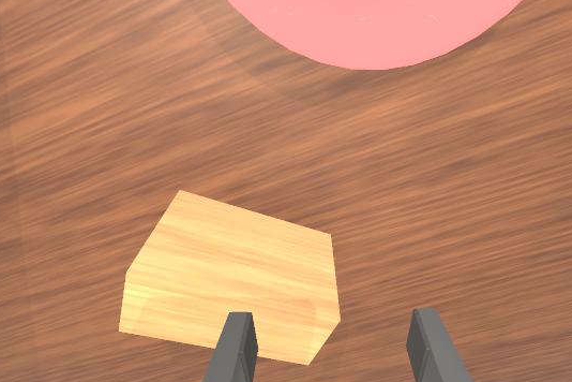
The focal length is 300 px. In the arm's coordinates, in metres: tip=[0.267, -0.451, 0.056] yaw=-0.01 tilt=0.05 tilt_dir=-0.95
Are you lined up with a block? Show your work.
Block: pixel (232, 274)
Going straight down, the gripper lands at: (322, 212)
Gap right in the picture ≈ -0.044 m
Gap up in the picture ≈ 0.005 m (measured in the arm's xy plane; from this camera angle, the point appears below the landing spot)
Picture right, in the arm's axes = (cos(yaw), sin(yaw)) = (cos(-0.01), sin(-0.01)) = (1.000, -0.010)
Picture up, in the arm's axes = (-sin(yaw), cos(yaw)) = (0.010, 1.000)
Move = gap right * picture right + gap up * picture up = -0.044 * (1.000, -0.010) + 0.005 * (0.010, 1.000) = (-0.044, 0.005) m
Goal = tip + move = (0.267, -0.451) + (-0.044, 0.005) = (0.223, -0.446) m
Length of the move = sqrt((-0.044)^2 + 0.005^2) = 0.044 m
Lined up (within 0.02 m)? 0.044 >= 0.02, so no
